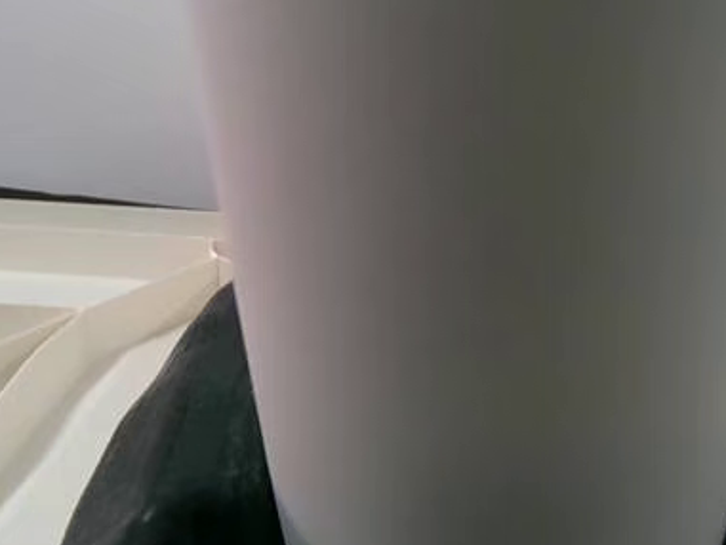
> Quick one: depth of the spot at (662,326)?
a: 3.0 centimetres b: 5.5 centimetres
b
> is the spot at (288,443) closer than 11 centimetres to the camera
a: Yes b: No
a
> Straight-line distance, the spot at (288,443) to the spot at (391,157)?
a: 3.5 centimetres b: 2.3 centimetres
b
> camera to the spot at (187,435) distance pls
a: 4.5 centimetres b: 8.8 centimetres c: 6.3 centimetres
c
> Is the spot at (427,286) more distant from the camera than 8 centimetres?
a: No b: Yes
a
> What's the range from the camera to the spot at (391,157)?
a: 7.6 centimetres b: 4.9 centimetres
b
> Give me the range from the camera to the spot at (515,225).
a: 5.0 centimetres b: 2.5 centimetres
a
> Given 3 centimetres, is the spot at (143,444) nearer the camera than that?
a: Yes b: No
b
